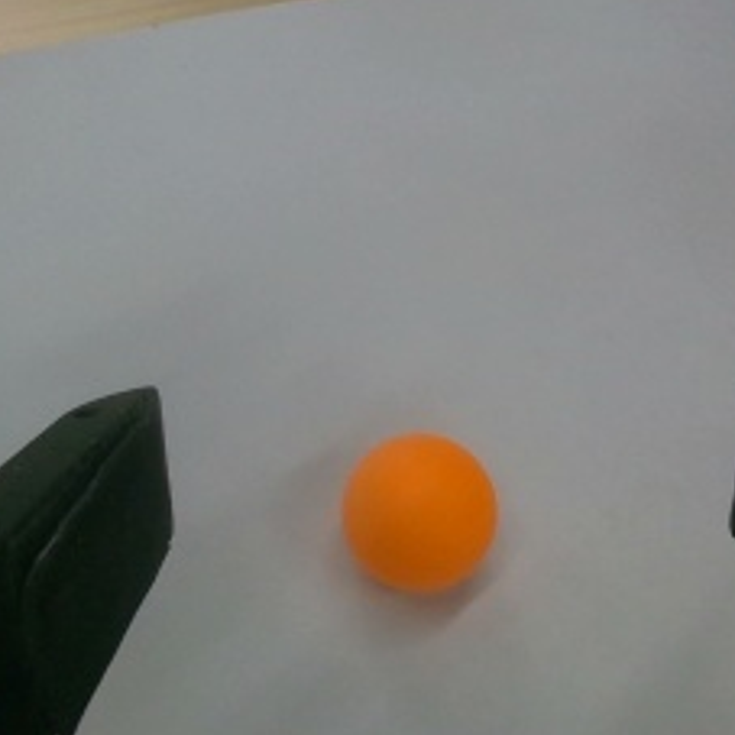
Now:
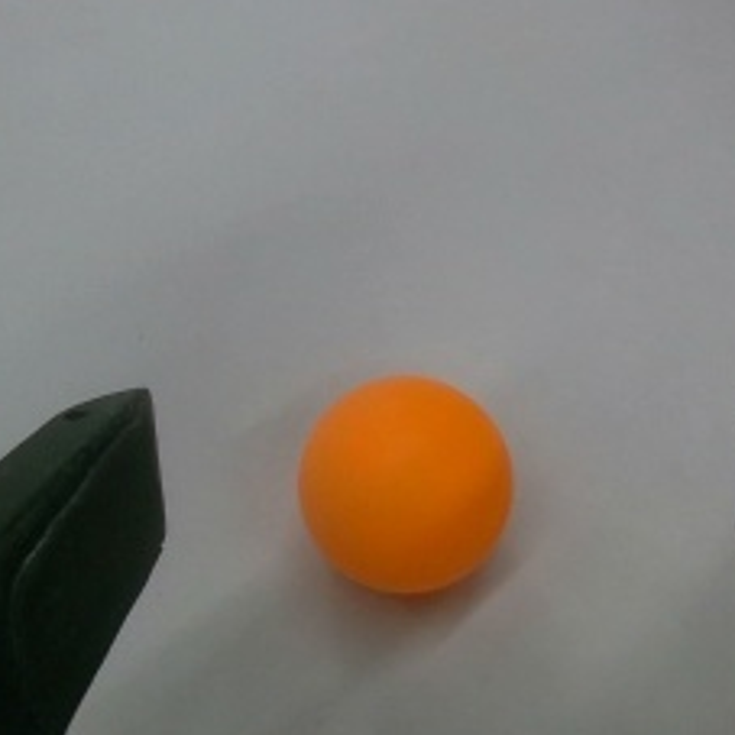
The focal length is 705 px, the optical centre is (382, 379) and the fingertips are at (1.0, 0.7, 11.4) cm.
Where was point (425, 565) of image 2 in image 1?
[435, 567]
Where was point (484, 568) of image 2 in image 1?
[474, 576]
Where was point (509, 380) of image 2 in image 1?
[494, 435]
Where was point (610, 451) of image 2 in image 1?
[570, 490]
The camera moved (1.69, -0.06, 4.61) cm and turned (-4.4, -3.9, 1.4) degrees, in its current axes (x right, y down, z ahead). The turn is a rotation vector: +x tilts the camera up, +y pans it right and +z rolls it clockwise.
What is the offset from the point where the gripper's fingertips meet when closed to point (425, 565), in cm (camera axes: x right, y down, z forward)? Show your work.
Same point in image 1: (435, 567)
Lens distortion: small
With the camera's turn undone = (435, 567) rotated by (4.4, 3.9, -1.4) degrees = (486, 509)
Disparity in x = 486 - 425 = 61 px
Pixels from centre = 486 - 382 = 104 px
Depth = (focal length * move right - pixels from centre * move ahead) / disparity = (705 * 1.69 - 104 * 4.61) / 61 = (1191.45 - 479.44) / 61 = 712.01 / 61 = 11.7 cm
Right of the camera = (x - centre x) * depth / focal length = (425 - 382) * 11.7 / 705 = 0.7 cm
Down from the camera = (y - centre y) * depth / focal length = (565 - 379) * 11.7 / 705 = 3.1 cm
Offset = (right, down, depth) - fingertips = (0.7, 3.1, 11.7) - (1.0, 0.7, 11.4) = (-0.3, 2.4, 0.3) cm
Between the fingers? no
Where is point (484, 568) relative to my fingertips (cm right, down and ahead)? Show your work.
Same point in image 1: (474, 576)
Lens distortion: small
With the camera's turn undone = (474, 576) rotated by (4.4, 3.9, -1.4) degrees = (525, 518)
Disparity in y = 518 - 568 = -50 px
Pixels from centre = 518 - 379 = 139 px
Depth = (focal length * move down - pixels from centre * move ahead) / disparity = (705 * (-0.06) - 139 * 4.61) / (-50) = (-42.3 - 640.79) / (-50) = -683.09 / (-50) = 13.7 cm
Right of the camera = (x - centre x) * depth / focal length = (484 - 382) * 13.7 / 705 = 2.0 cm
Down from the camera = (y - centre y) * depth / focal length = (568 - 379) * 13.7 / 705 = 3.7 cm
Offset = (right, down, depth) - fingertips = (2.0, 3.7, 13.7) - (1.0, 0.7, 11.4) = (1.0, 3.0, 2.3) cm
Between the fingers? no
